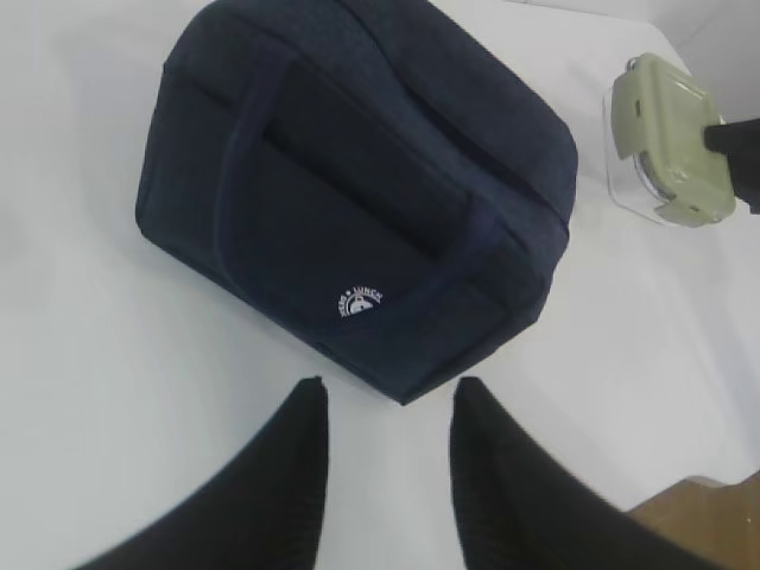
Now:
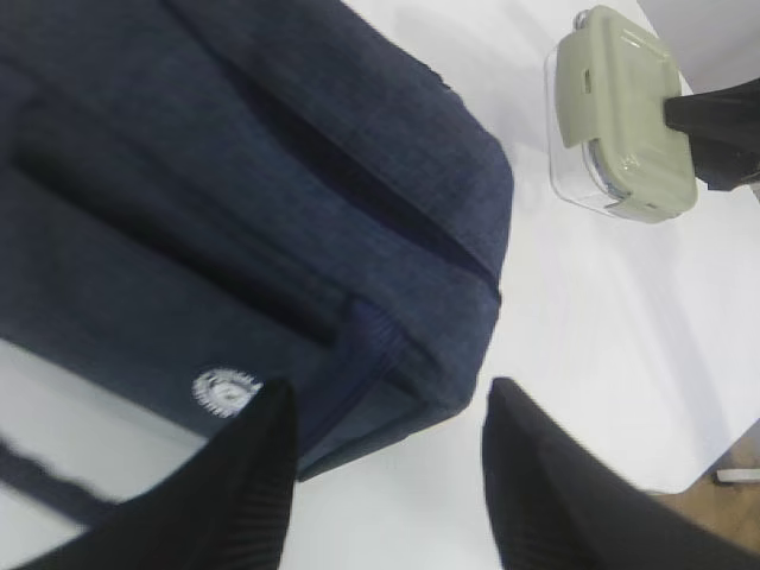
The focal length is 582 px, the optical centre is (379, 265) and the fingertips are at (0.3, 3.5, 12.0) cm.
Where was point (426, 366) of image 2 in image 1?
[519, 249]
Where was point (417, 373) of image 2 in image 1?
[511, 257]
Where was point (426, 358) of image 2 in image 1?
[519, 244]
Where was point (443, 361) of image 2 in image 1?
[530, 248]
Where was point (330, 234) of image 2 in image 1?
[453, 164]
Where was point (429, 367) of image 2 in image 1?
[520, 250]
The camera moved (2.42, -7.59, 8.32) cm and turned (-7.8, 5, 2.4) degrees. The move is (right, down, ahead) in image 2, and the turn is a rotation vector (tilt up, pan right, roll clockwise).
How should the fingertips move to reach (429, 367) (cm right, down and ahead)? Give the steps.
Same point in image 1: (520, 250)
Lens distortion: small
Corrected for the turn = (520, 250) rotated by (7.8, -5, -2.4) degrees = (466, 166)
Disparity in y = 166 - 367 = -201 px
Pixels from centre = 166 - 265 = -99 px
Depth = (focal length * move down - pixels from centre * move ahead) / disparity = (582 * (-7.59) - (-99) * 8.32) / (-201) = (-4417.38 - (-823.68)) / (-201) = -3593.7 / (-201) = 17.9 cm
Right of the camera = (x - centre x) * depth / focal length = (429 - 379) * 17.9 / 582 = 1.5 cm
Down from the camera = (y - centre y) * depth / focal length = (367 - 265) * 17.9 / 582 = 3.1 cm
From the fingertips = (right, down, depth) - fingertips = (1.5, 3.1, 17.9) - (0.3, 3.5, 12.0) = (1.2, -0.4, 5.9) cm
Between the fingers? no
